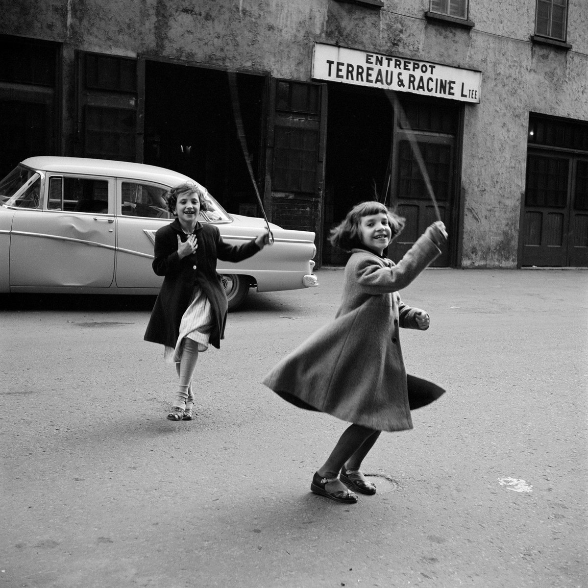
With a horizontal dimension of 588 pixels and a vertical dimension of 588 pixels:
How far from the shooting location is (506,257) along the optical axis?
1698cm

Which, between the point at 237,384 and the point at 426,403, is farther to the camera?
the point at 237,384

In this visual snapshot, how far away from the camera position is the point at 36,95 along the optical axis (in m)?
12.2

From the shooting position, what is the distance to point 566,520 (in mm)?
3389

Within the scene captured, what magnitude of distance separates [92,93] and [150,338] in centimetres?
845

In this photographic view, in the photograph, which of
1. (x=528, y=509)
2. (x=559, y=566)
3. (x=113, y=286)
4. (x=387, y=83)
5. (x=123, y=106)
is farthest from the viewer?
(x=387, y=83)

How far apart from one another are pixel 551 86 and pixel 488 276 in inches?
199

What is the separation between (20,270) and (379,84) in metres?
8.56

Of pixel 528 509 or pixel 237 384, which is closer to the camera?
pixel 528 509

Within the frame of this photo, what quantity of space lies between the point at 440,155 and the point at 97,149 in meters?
7.21

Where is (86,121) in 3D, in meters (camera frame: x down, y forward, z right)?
(-2.71, 12.24, -3.26)

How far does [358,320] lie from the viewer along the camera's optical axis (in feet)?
11.3

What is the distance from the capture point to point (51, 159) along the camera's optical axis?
29.4ft

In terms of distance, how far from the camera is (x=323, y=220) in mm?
15883

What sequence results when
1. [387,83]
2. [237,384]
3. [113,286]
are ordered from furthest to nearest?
[387,83] → [113,286] → [237,384]

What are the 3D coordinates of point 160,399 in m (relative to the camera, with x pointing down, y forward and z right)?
(0.71, 5.24, -0.90)

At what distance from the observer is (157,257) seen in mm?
4820

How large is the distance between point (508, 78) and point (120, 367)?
1297 centimetres

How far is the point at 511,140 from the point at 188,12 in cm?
753

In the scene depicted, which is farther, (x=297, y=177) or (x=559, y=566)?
(x=297, y=177)

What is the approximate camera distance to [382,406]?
11.1 feet

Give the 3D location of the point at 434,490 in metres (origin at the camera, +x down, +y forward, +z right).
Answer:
(0.94, 3.72, 0.67)

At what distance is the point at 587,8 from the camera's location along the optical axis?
57.5 feet
